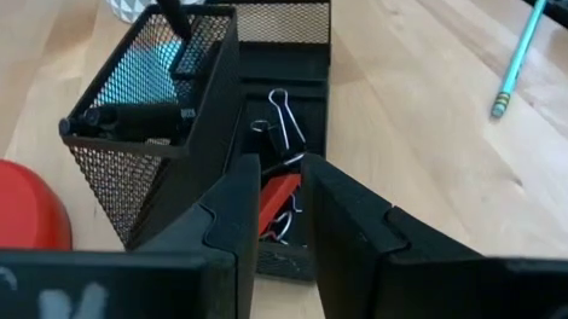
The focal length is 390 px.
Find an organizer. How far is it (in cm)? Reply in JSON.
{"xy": [150, 168], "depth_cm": 15.6}
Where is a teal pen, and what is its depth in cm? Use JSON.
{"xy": [517, 58], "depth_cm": 30.0}
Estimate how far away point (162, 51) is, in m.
0.235
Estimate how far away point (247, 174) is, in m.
0.089
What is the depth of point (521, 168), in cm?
23.3
